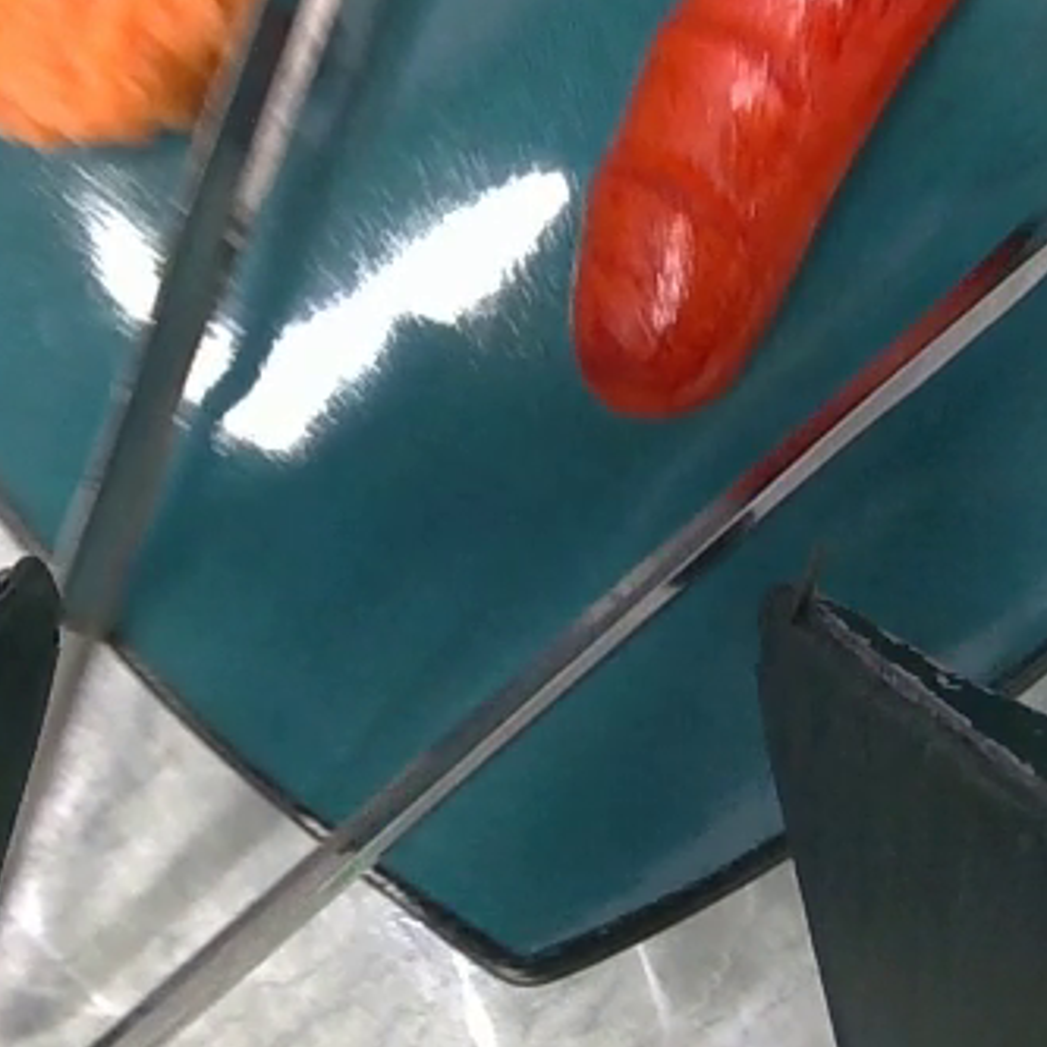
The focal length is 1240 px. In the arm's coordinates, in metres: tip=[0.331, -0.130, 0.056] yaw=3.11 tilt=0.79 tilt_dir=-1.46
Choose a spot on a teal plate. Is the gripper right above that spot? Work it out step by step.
Teal plate: at (404, 495)
Spot straight below the gripper: (440, 559)
Error right in the image ≈ -0.005 m
Error up in the image ≈ 0.009 m
Image right, in the arm's axes = (cos(yaw), sin(yaw)) = (cos(3.11), sin(3.11)) = (-1.000, 0.032)
Image up, in the arm's axes = (-sin(yaw), cos(yaw)) = (-0.032, -1.000)
Move = error right * image right + error up * image up = -0.005 * (-1.000, 0.032) + 0.009 * (-0.032, -1.000) = (0.005, -0.009) m
Goal = tip + move = (0.331, -0.130) + (0.005, -0.009) = (0.336, -0.139) m
Distance to move = sqrt(0.005^2 + (-0.009)^2) = 0.010 m
Lined up (within 0.02 m)? 0.010 < 0.02, so yes
